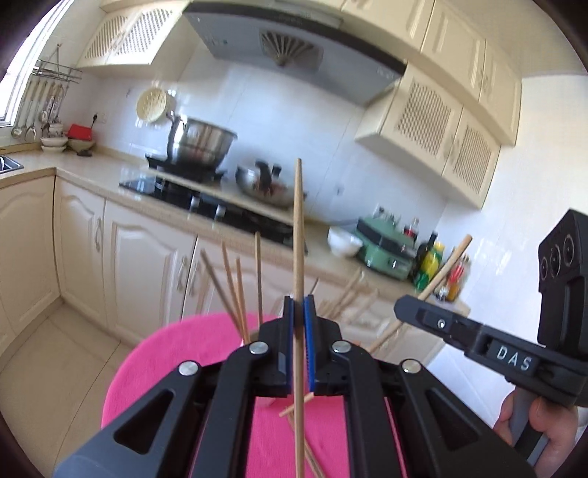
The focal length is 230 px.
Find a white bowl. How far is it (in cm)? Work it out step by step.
Position in the image: (344, 244)
Opposite edges: (327, 236), (357, 251)
Apparent span = √((357 - 327)² + (251 - 236)²) = 34 px
Physical span ≈ 13.5 cm
Distance from the camera = focal length · physical span / apparent span = 230 · 13.5 / 34 = 91.3 cm
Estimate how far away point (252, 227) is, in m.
0.80
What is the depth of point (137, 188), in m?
0.66
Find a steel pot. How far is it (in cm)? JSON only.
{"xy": [194, 141], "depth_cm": 71.7}
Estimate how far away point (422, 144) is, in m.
0.82
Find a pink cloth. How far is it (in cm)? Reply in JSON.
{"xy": [205, 339], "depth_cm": 36.7}
